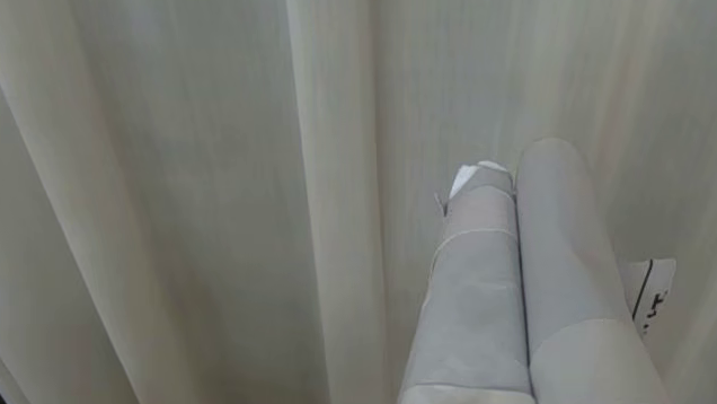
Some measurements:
1. Does the surface at (353, 371) appear deeper in the image than the surface at (625, 87)? (Y/N)
Y
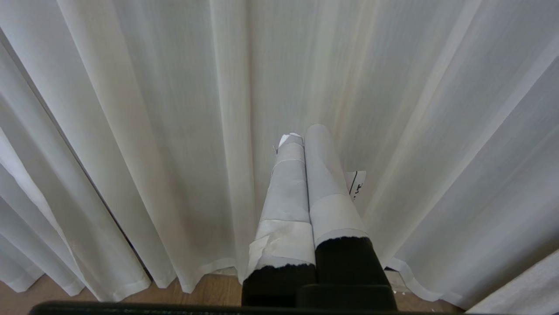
2. Does the surface at (248, 71) appear deeper in the image than the brown wood floor at pixel (209, 288)? (Y/N)
N
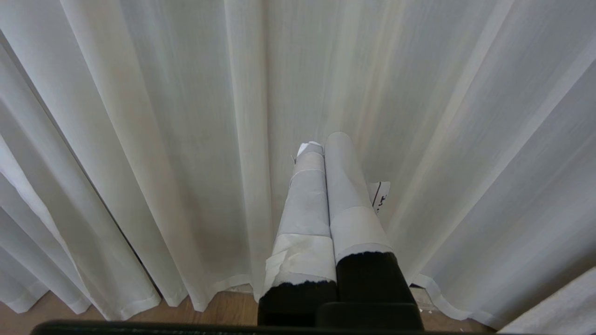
3. Does the surface at (12, 271) appear deeper in the image than the curtains at pixel (186, 140)? (Y/N)
Y
